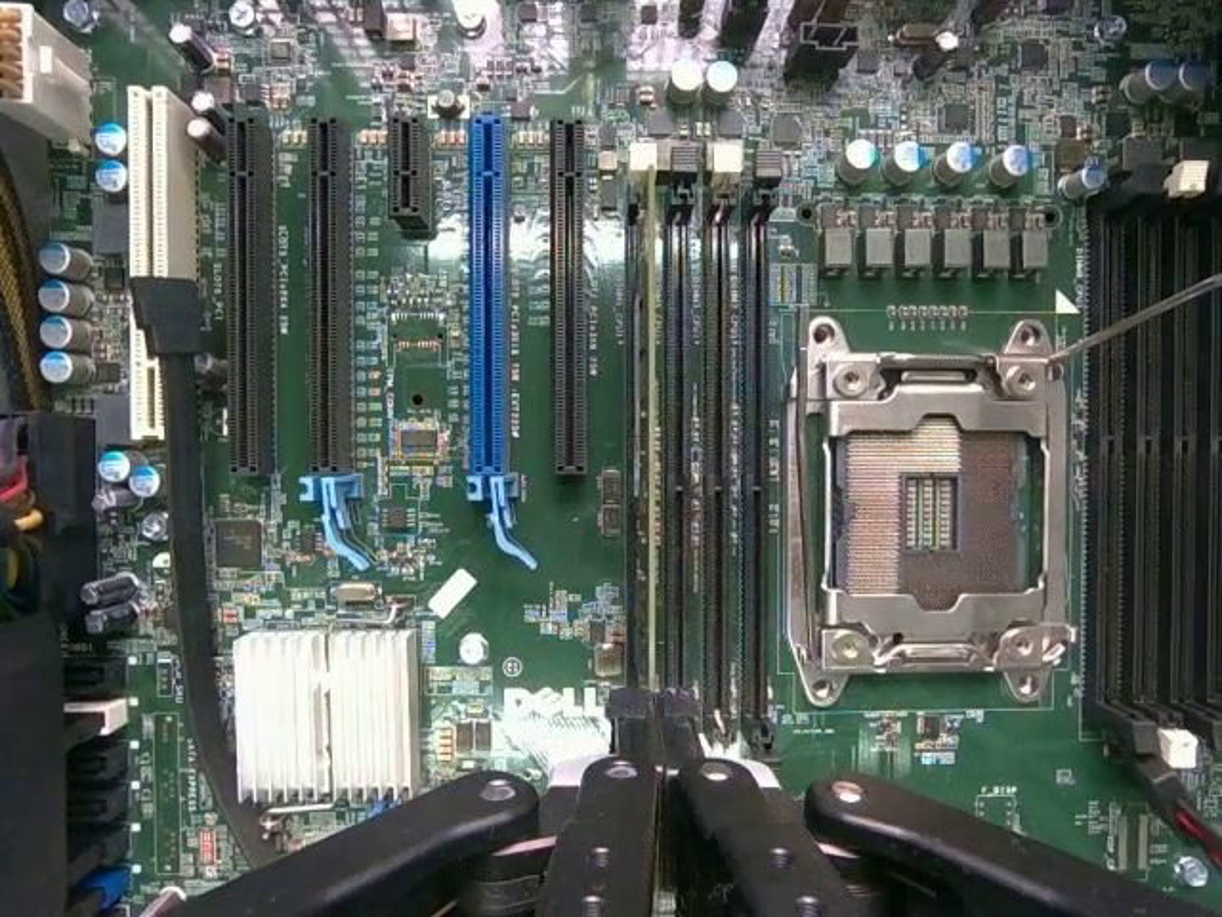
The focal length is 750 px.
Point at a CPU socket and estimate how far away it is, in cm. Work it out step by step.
Location: (927, 467)
Endpoints: (925, 356), (931, 671)
Apparent size = √((931 - 925)² + (671 - 356)²) = 315 px
Actual size ≈ 8.4 cm
Depth = focal length · actual size / apparent size = 750 · 8.4 / 315 = 20.0 cm
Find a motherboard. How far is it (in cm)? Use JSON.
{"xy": [634, 333], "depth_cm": 19.7}
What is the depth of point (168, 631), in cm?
19.8
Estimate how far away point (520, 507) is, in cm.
20.0
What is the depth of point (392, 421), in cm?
19.9
